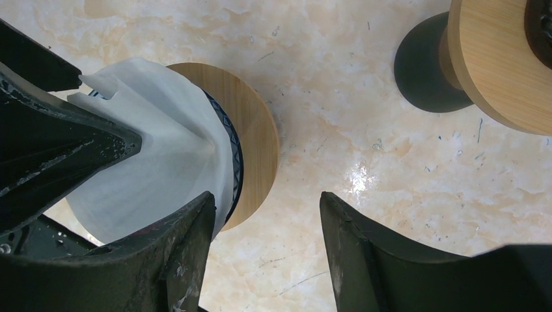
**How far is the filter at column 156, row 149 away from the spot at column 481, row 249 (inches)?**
13.2 inches

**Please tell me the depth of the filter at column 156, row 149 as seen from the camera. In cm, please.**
15.6 centimeters

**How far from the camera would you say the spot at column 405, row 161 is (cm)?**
29.0 centimeters

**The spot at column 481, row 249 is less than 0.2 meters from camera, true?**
no

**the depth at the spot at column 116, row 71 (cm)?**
13.0 centimeters

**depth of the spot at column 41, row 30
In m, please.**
0.298 meters

